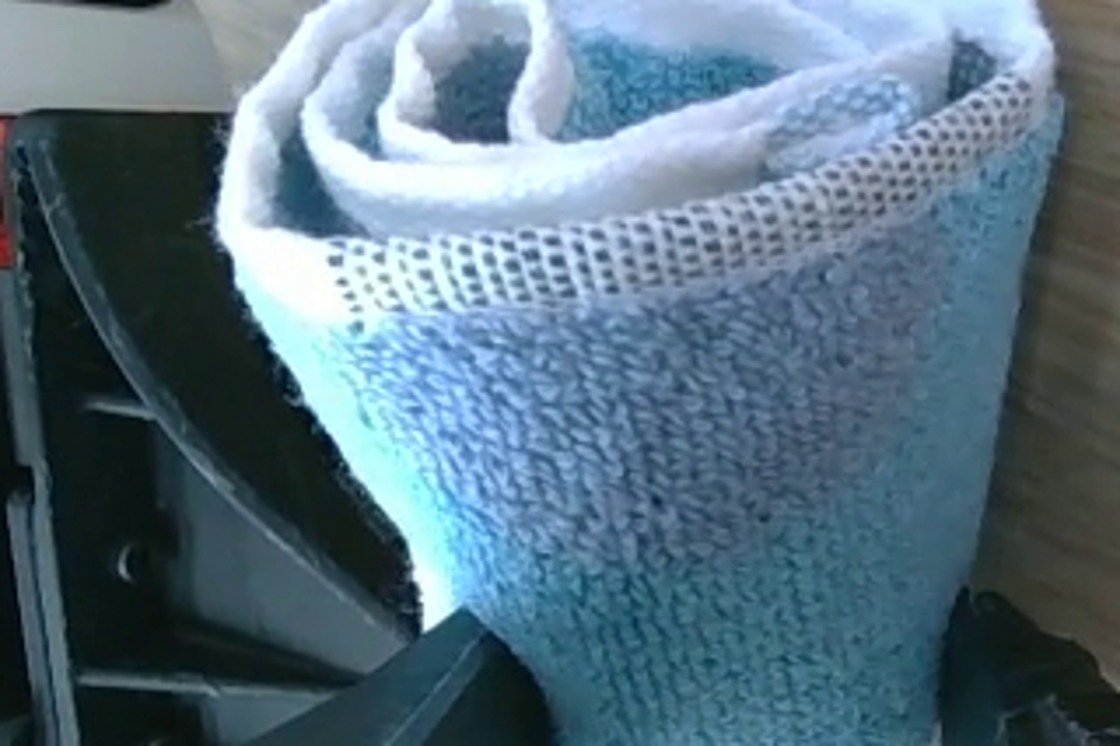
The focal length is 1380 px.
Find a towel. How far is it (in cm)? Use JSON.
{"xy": [624, 225], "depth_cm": 9.1}
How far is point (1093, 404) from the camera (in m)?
0.130
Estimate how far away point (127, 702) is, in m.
0.199
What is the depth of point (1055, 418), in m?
0.135
